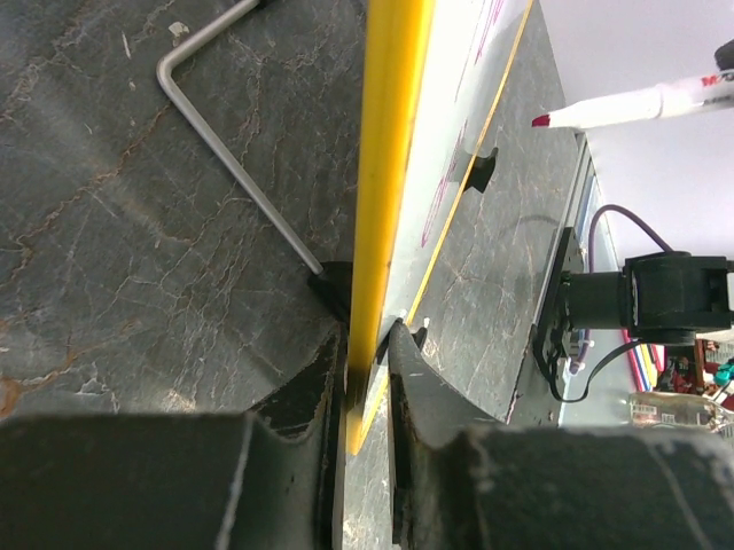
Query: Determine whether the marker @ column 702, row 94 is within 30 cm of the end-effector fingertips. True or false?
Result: true
